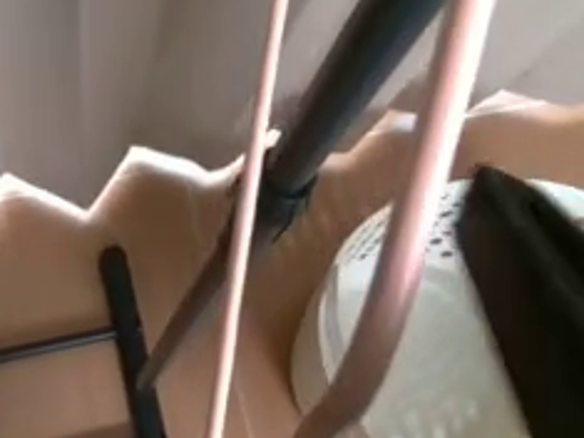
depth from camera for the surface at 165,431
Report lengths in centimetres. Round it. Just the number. 108
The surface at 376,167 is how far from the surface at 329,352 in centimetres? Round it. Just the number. 47
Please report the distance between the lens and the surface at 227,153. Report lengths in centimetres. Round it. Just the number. 116
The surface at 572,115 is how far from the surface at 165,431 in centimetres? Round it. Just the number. 87
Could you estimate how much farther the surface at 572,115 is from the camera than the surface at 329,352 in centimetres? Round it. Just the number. 55
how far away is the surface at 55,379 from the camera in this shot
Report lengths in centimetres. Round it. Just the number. 109
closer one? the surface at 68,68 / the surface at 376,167 surface at 68,68
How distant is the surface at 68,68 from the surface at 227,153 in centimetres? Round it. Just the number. 41
